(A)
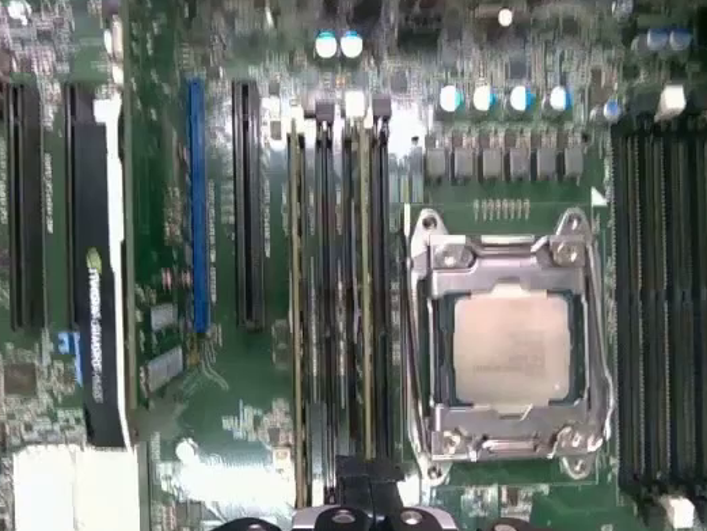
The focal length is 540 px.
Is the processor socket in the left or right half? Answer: right
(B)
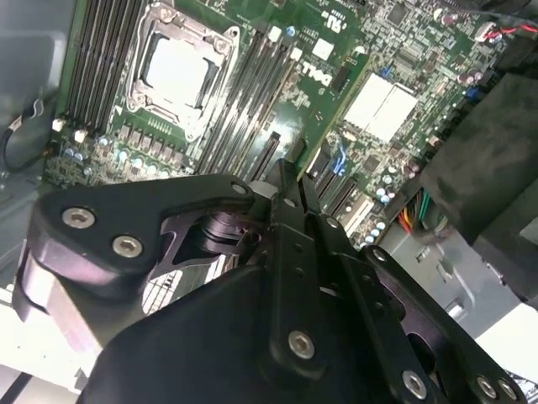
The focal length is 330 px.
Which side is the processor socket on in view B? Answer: left
